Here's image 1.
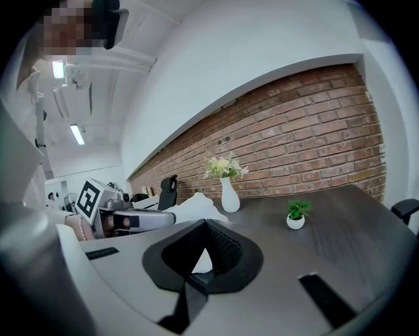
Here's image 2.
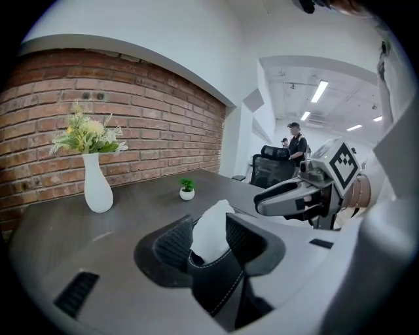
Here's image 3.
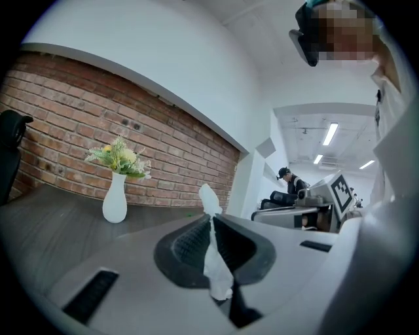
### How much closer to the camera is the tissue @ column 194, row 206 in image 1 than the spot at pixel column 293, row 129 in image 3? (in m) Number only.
2.244

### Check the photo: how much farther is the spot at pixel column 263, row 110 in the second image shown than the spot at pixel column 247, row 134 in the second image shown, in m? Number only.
0.697

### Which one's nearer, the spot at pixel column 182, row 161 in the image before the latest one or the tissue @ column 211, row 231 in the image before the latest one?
tissue @ column 211, row 231 in the image before the latest one

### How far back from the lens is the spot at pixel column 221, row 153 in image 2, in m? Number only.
1.129

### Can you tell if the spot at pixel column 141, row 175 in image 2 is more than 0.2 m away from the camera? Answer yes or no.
Yes

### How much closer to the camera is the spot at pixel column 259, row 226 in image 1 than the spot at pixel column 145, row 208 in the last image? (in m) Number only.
0.163

